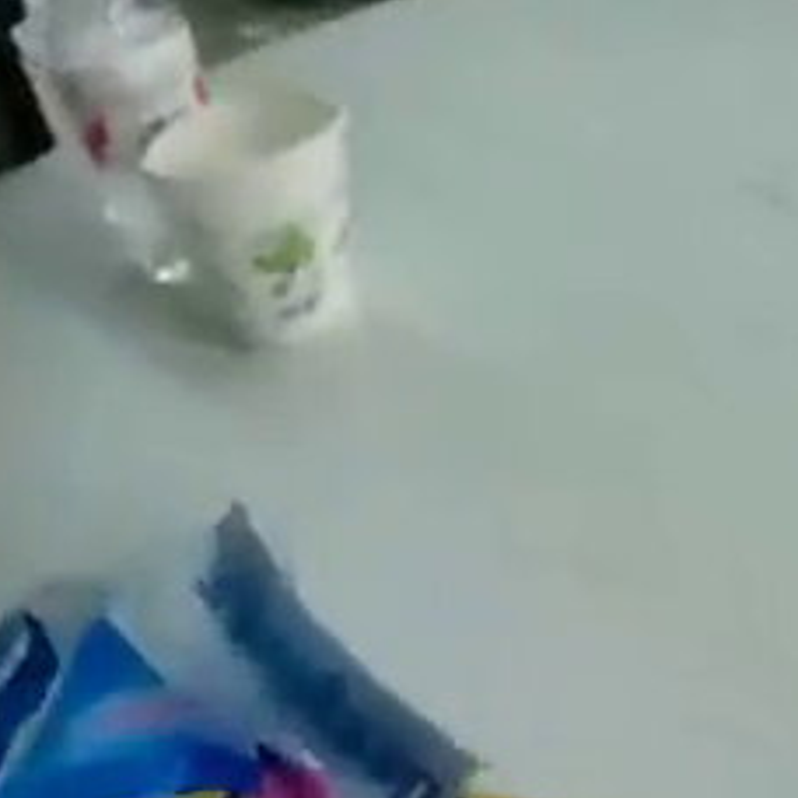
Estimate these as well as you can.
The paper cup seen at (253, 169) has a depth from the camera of 0.221 m.
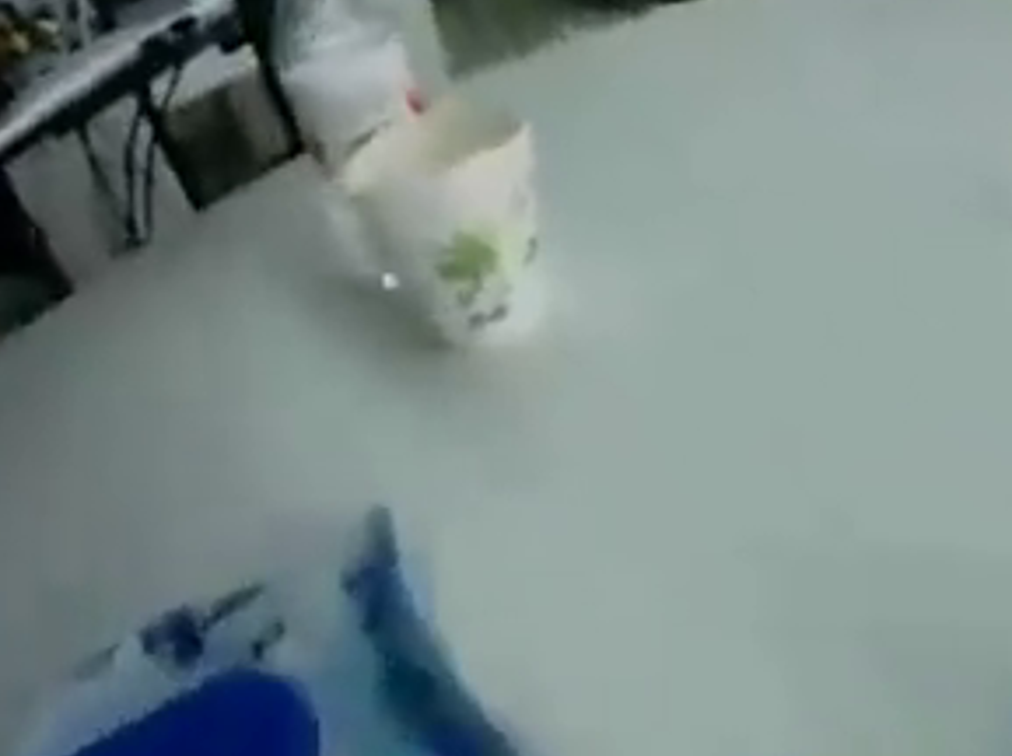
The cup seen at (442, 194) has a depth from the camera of 0.236 m.
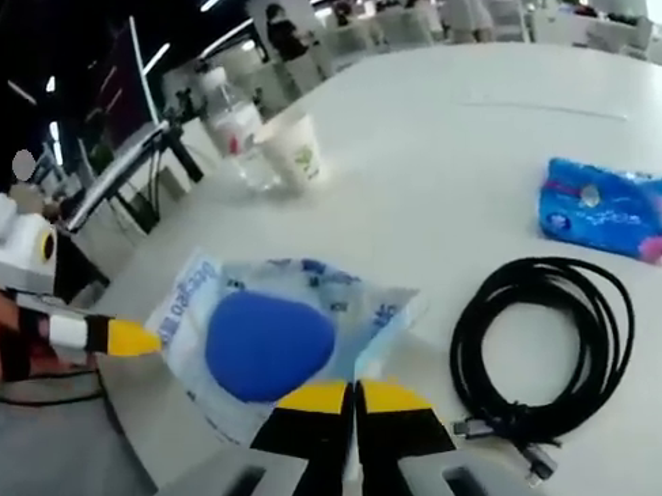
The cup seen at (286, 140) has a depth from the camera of 0.280 m.
